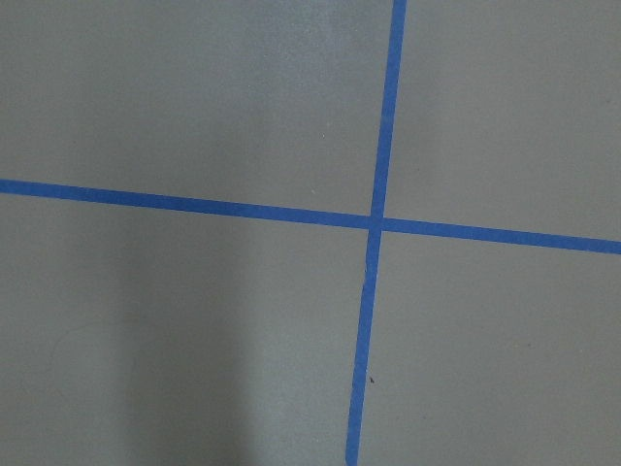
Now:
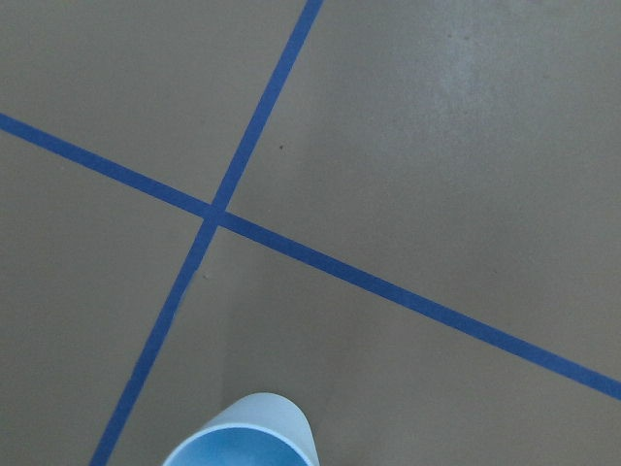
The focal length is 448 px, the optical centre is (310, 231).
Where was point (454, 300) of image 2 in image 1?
[49, 175]
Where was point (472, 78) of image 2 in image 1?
out of view
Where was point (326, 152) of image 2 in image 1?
out of view
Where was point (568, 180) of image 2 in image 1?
[111, 48]
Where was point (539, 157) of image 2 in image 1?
[83, 36]
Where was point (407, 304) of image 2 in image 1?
[11, 190]
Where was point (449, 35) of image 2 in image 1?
out of view
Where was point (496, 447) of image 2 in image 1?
[119, 279]
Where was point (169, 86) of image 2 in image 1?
out of view
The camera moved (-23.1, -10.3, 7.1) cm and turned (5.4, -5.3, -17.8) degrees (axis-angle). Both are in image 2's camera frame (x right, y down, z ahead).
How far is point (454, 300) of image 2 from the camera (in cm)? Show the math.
In image 1: (49, 175)
Lens distortion: small
Corrected for the turn = (49, 175) rotated by (-5.4, 5.3, 17.8) degrees = (126, 152)
Parallax in x = 126 - 454 = -328 px
Pixels from centre = 126 - 310 = -184 px
Depth = (focal length · move right - pixels from centre · move ahead) / parallax = (448 · (-23.1) - (-184) · 7.1) / (-328) = (-10348.8 - (-1306.4)) / (-328) = -9042.4 / (-328) = 27.6 cm
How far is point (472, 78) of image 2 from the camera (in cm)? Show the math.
In image 1: out of view, so can't triangulate
Depth ≈ 28.4 cm
